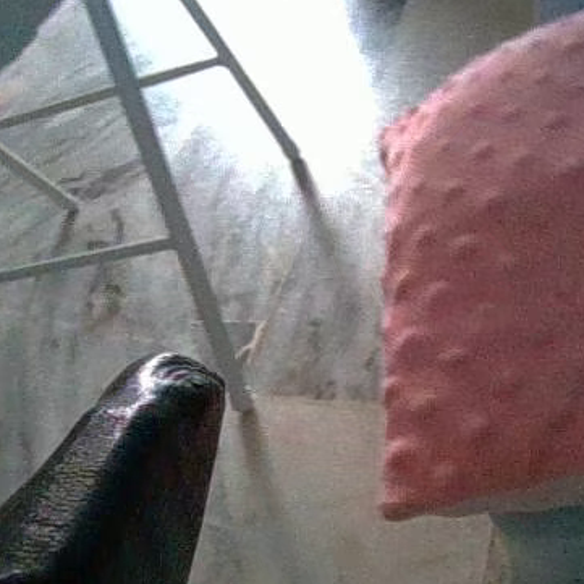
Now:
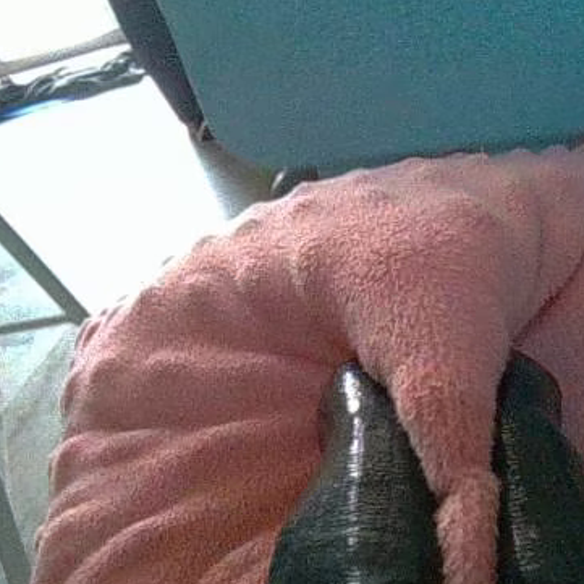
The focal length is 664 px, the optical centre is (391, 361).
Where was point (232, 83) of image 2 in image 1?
out of view
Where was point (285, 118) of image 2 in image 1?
out of view
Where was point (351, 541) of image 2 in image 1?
moved
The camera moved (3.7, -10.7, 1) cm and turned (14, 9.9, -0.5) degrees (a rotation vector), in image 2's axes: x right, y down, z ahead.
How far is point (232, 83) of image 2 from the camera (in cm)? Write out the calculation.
Same point in image 1: out of view, so can't triangulate
Depth by eye ≈ 28.4 cm
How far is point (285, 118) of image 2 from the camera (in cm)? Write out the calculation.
Same point in image 1: out of view, so can't triangulate
Depth by eye ≈ 29.3 cm
